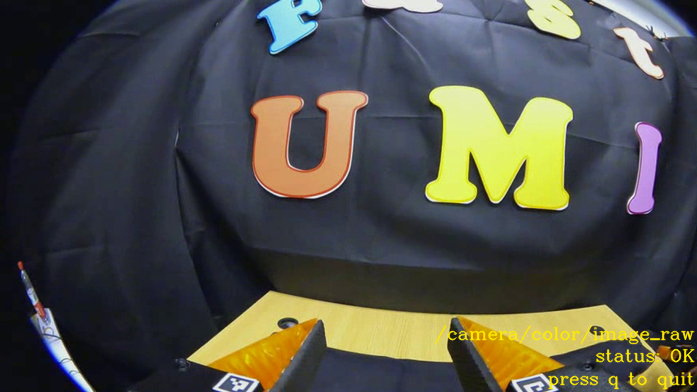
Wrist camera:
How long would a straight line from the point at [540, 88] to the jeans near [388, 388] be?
The actual distance between the point at [540, 88] and the jeans near [388, 388] is close to 78.9 centimetres.

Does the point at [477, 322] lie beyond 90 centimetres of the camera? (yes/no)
no

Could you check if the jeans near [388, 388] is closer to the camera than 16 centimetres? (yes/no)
no

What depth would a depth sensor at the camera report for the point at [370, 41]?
The distance between the lens and the point at [370, 41] is 55.9 centimetres.

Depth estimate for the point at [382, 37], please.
The point at [382, 37] lies at roughly 54.5 centimetres from the camera.

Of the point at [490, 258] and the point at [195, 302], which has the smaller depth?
Weighing the point at [490, 258] against the point at [195, 302] for camera distance, the nearer is the point at [490, 258].

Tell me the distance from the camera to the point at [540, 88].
The distance between the lens and the point at [540, 88] is 42.2 centimetres.

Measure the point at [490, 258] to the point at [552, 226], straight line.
A string stretched from the point at [490, 258] to the point at [552, 226] would measure 17.6 centimetres.

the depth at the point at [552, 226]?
The camera is separated from the point at [552, 226] by 44.2 centimetres.

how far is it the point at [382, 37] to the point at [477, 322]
The distance from the point at [382, 37] to the point at [477, 322] is 87.5 centimetres.

